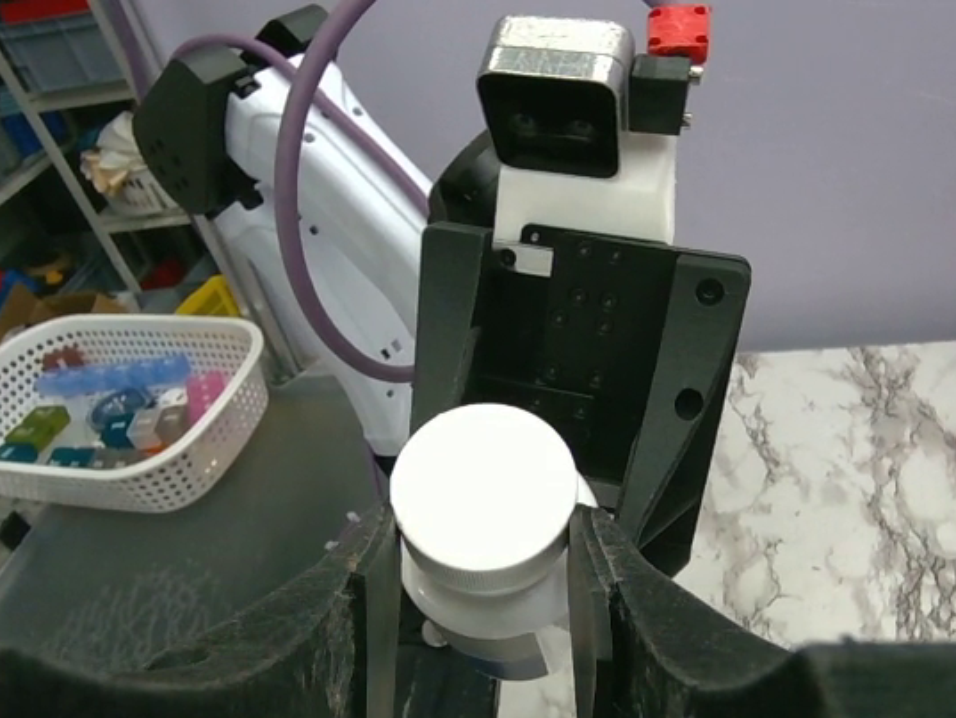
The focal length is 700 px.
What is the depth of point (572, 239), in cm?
21.7
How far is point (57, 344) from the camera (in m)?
0.84
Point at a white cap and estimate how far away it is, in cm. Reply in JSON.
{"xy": [485, 480], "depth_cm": 14.3}
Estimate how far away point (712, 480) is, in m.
0.62
